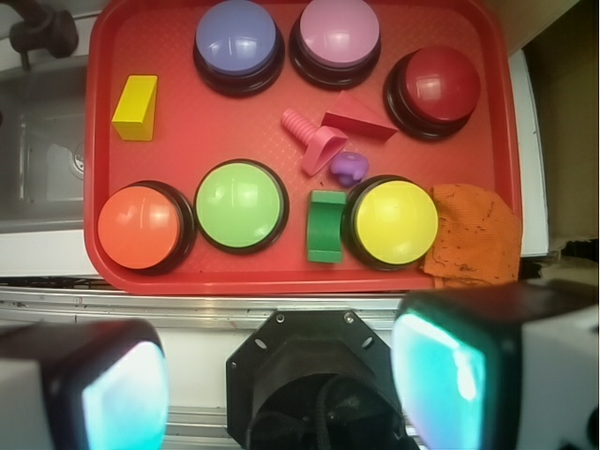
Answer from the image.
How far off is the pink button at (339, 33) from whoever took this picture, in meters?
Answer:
0.262 m
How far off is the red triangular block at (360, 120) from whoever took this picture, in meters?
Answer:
0.263 m
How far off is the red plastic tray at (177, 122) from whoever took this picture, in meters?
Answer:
0.291 m
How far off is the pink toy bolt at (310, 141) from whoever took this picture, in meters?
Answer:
0.261 m
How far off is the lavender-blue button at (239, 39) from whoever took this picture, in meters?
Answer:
0.261 m
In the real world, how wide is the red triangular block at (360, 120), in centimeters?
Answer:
2.7 cm
